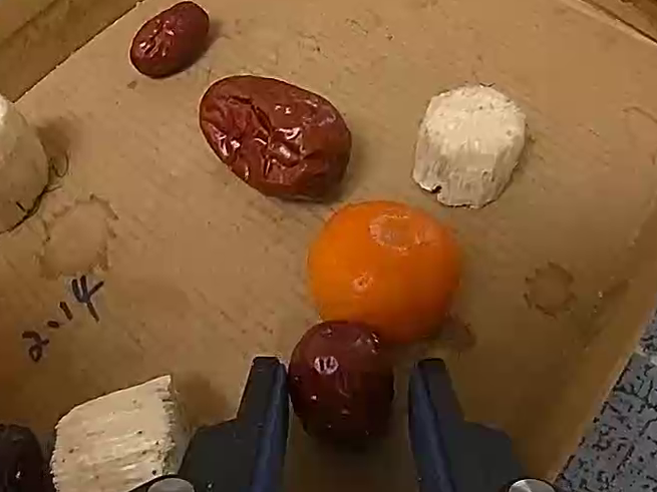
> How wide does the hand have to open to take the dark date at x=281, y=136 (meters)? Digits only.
0.03
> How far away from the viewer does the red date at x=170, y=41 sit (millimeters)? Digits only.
185
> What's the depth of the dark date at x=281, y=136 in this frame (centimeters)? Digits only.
15
